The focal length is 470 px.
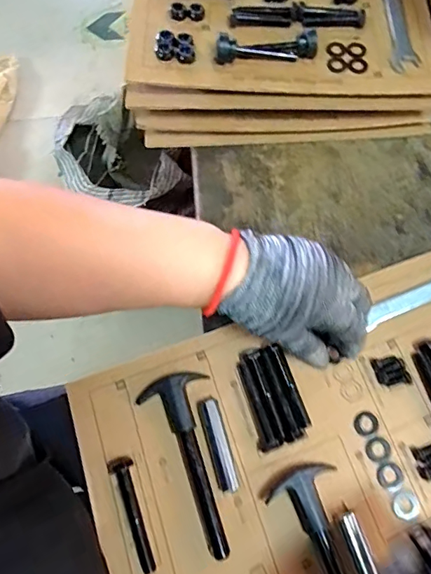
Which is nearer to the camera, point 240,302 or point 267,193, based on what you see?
point 240,302

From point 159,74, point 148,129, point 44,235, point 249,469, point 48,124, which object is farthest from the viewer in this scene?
point 48,124

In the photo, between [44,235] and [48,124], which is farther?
[48,124]

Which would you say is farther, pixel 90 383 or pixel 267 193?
pixel 267 193

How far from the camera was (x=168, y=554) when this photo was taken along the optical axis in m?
0.353

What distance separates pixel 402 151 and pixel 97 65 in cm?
139.3

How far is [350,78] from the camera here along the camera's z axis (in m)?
0.427

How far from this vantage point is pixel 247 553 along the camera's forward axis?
35.1 centimetres

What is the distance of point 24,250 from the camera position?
314mm

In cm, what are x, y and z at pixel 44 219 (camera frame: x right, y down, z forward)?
(-11.3, -4.6, 32.1)

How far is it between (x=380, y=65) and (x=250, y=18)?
139 mm

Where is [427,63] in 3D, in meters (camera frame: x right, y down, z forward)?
(0.206, -0.218, 0.422)

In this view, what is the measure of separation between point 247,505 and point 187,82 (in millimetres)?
362

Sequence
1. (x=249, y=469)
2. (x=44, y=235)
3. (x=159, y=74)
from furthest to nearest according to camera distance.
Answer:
1. (x=159, y=74)
2. (x=249, y=469)
3. (x=44, y=235)

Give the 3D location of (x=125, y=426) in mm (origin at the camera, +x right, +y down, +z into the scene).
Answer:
(-70, 109, 387)

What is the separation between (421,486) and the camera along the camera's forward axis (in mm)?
357

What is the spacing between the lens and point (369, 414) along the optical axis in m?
0.378

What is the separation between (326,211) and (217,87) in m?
0.157

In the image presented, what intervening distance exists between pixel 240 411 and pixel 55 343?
249 mm

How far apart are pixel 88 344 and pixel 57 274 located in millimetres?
233

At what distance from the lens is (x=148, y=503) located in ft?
1.203

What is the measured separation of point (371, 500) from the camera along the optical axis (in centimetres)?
35.1

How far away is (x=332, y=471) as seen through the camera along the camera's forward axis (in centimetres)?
36.2
